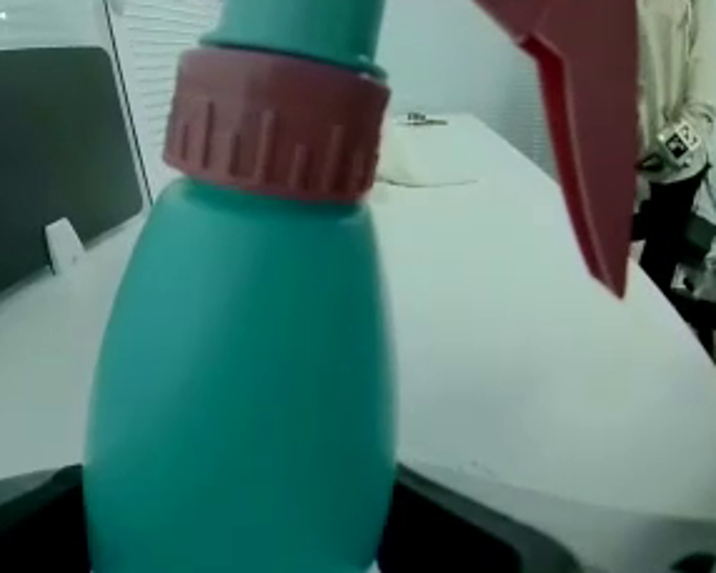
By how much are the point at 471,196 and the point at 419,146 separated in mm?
367

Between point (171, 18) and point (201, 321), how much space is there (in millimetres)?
720

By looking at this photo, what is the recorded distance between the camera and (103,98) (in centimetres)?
37.0

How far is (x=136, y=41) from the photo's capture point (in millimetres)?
436

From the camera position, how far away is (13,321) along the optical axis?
240 mm

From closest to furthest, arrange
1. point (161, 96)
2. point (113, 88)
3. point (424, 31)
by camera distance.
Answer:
point (113, 88)
point (161, 96)
point (424, 31)

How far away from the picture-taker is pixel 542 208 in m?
0.459

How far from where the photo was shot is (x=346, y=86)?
49 mm

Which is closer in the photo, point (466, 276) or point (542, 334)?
point (542, 334)

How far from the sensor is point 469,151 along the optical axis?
0.771m

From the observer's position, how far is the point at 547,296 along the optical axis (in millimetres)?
287

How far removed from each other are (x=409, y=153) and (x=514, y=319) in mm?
566

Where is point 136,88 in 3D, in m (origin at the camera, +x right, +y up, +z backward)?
(-0.306, 0.299, -0.448)

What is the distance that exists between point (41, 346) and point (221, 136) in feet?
0.924

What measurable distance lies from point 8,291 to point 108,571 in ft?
1.228

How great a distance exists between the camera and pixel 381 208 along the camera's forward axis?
18.36 inches

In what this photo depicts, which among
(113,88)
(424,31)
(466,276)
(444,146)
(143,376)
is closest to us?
(143,376)

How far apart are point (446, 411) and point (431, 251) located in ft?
0.633

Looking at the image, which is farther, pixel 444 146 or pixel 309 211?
pixel 444 146

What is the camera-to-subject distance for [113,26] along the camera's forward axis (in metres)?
0.386

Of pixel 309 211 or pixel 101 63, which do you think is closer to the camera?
pixel 309 211

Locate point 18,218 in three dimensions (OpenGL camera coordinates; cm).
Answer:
(-32.9, 7.1, -27.0)

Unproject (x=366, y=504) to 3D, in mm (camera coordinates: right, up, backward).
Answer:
(3, -40, -67)
